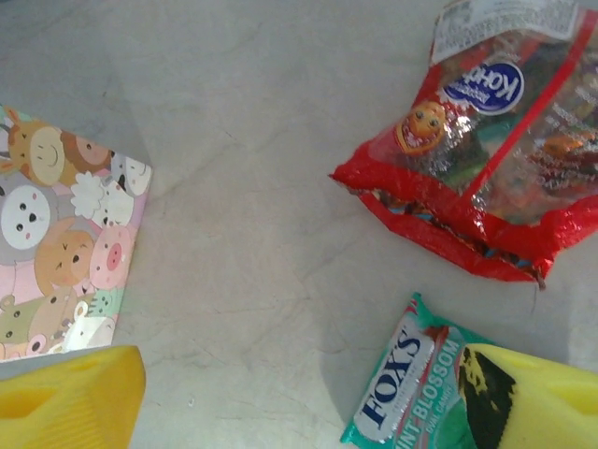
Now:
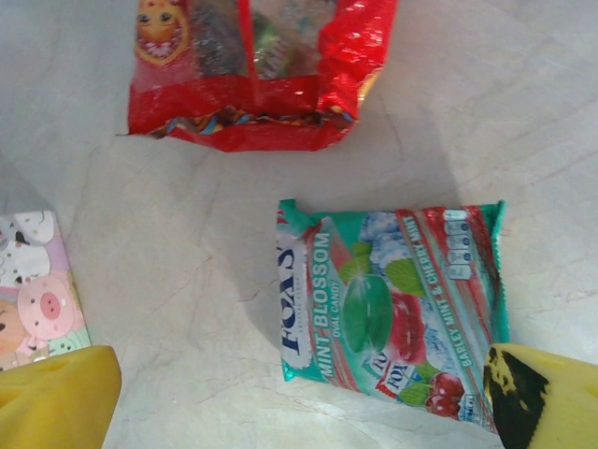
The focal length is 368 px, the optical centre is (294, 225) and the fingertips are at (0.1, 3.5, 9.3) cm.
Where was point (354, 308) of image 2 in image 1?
[458, 417]
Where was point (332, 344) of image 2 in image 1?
[419, 436]
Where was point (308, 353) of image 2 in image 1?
[390, 432]
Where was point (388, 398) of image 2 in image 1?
out of view
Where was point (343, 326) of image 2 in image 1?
[439, 427]
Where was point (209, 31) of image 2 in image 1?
[448, 148]
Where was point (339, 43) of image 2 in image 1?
[564, 226]
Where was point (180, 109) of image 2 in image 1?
[391, 187]
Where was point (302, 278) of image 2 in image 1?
[419, 368]
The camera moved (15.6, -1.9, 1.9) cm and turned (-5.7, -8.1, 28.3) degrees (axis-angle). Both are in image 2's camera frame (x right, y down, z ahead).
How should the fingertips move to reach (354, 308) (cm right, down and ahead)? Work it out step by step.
In image 1: (458, 417)
Lens distortion: small
Without the rotation = (458, 417) rotated by (5.7, 8.1, -28.3) degrees = (585, 272)
Shift in x = 585 − 354 = 231 px
Pixels from centre = 585 − 294 = 291 px
Depth = (focal length × move right − pixels from centre × move ahead) ÷ shift = (368 × 15.6 − 291 × 1.9) ÷ 231 = (5740.8 − 552.9) ÷ 231 = 5187.9 ÷ 231 = 22.5 cm
Right of the camera = (x − centre x) × depth ÷ focal length = (354 − 294) × 22.5 ÷ 368 = 3.7 cm
Down from the camera = (y − centre y) × depth ÷ focal length = (308 − 225) × 22.5 ÷ 368 = 5.1 cm
Offset = (right, down, depth) − fingertips = (3.7, 5.1, 22.5) − (0.1, 3.5, 9.3) = (3.6, 1.6, 13.2) cm
If I closed now, would that point be between the fingertips? no
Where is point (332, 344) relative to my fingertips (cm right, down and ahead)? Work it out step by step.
In image 1: (419, 436)
Lens distortion: small
Without the rotation = (419, 436) rotated by (5.7, 8.1, -28.3) degrees = (553, 307)
Shift in x = 553 − 332 = 221 px
Pixels from centre = 553 − 294 = 259 px
Depth = (focal length × move right − pixels from centre × move ahead) ÷ shift = (368 × 15.6 − 259 × 1.9) ÷ 221 = (5740.8 − 492.1) ÷ 221 = 5248.7 ÷ 221 = 23.7 cm
Right of the camera = (x − centre x) × depth ÷ focal length = (332 − 294) × 23.7 ÷ 368 = 2.4 cm
Down from the camera = (y − centre y) × depth ÷ focal length = (344 − 225) × 23.7 ÷ 368 = 7.7 cm
Offset = (right, down, depth) − fingertips = (2.4, 7.7, 23.7) − (0.1, 3.5, 9.3) = (2.3, 4.2, 14.4) cm
If I closed now, would that point be between the fingertips? no
